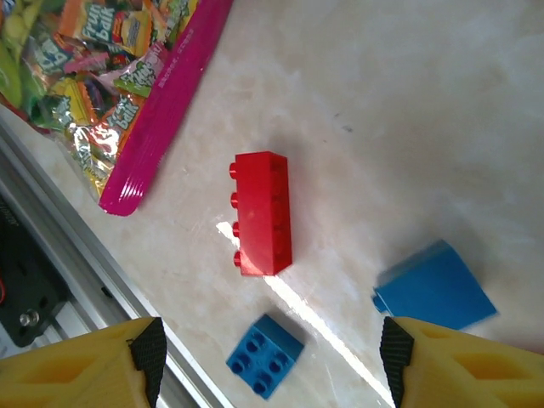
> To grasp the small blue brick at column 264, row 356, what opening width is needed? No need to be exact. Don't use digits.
three centimetres
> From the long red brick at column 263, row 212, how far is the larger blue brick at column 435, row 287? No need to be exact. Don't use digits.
nine centimetres
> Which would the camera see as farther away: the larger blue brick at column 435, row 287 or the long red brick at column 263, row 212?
the long red brick
